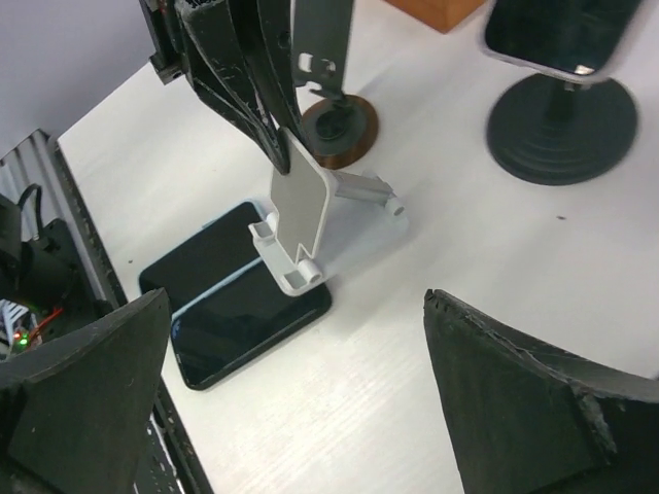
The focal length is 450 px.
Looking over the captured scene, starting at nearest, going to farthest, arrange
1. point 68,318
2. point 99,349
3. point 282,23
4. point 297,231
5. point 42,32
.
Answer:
point 99,349, point 282,23, point 297,231, point 68,318, point 42,32

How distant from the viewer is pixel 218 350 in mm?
384

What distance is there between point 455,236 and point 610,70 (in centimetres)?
17.5

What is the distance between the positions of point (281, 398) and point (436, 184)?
0.744 feet

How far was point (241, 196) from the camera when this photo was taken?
0.466 metres

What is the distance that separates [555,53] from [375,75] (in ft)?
0.893

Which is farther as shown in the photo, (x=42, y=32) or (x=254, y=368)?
(x=42, y=32)

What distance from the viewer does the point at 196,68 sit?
0.253 meters

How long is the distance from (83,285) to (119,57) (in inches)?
15.20

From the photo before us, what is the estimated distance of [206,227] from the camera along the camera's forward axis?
448 millimetres

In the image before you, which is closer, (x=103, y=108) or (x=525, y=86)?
(x=525, y=86)

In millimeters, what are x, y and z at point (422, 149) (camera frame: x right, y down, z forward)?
(86, -91, 421)

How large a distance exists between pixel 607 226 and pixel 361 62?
29.7 cm

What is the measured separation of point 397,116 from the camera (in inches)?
17.61

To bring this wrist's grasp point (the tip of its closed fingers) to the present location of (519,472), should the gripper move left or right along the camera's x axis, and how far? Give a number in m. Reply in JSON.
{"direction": "right", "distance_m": 0.048}

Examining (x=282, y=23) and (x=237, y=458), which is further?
(x=237, y=458)

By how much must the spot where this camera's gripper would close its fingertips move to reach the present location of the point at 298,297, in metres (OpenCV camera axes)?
(-0.016, 0.027, 0.234)

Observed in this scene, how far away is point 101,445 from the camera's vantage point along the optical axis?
0.094 meters

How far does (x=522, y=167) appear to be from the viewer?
373 millimetres

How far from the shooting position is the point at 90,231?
518 millimetres

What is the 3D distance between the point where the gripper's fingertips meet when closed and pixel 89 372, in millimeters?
72

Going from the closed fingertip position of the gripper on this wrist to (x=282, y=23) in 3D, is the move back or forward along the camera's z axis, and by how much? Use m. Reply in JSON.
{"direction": "forward", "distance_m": 0.075}

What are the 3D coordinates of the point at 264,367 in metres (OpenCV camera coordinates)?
(-0.056, 0.103, 0.376)

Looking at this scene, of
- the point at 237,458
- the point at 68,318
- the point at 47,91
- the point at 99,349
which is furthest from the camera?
the point at 47,91

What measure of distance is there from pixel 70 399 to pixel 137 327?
0.035 meters

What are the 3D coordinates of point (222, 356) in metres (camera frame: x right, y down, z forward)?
(-0.093, 0.095, 0.380)

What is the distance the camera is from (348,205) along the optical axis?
13.85 inches
